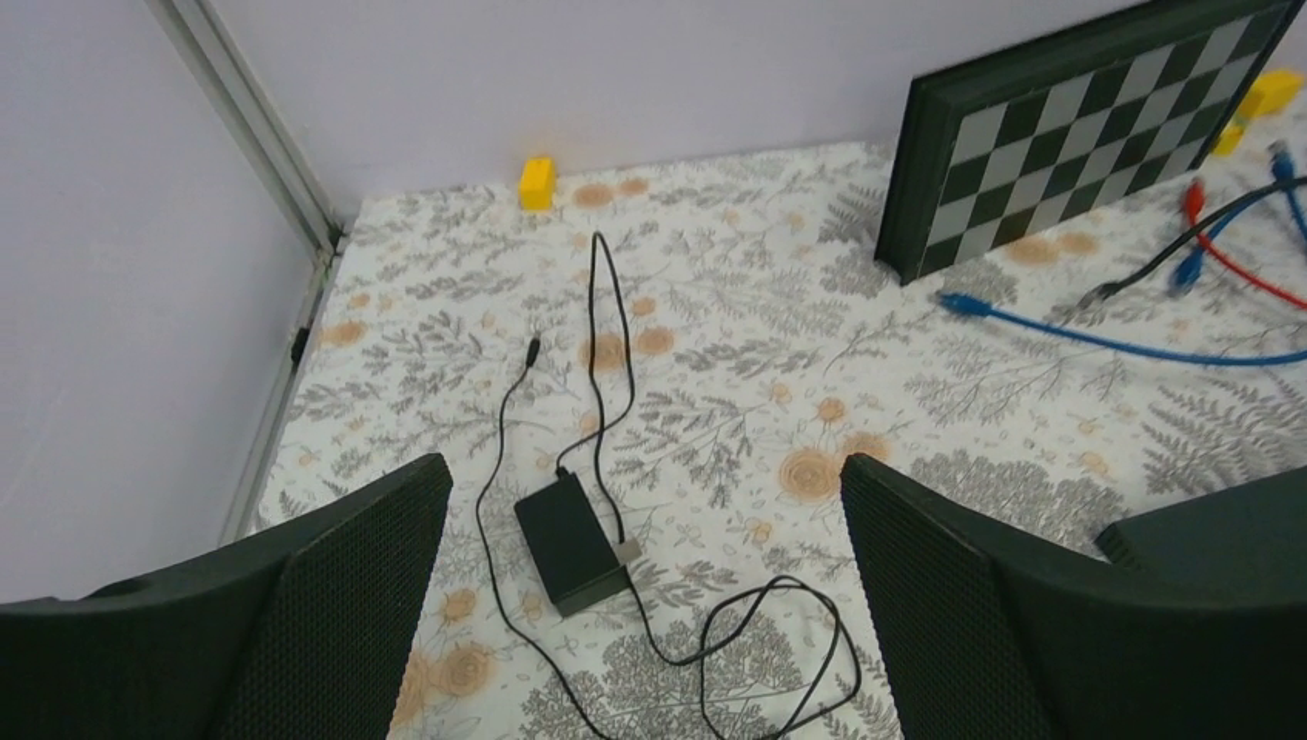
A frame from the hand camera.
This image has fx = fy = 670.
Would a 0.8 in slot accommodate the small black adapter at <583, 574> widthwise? No
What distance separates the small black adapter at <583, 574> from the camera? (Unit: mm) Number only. 370
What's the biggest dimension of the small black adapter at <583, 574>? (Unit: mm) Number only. 73
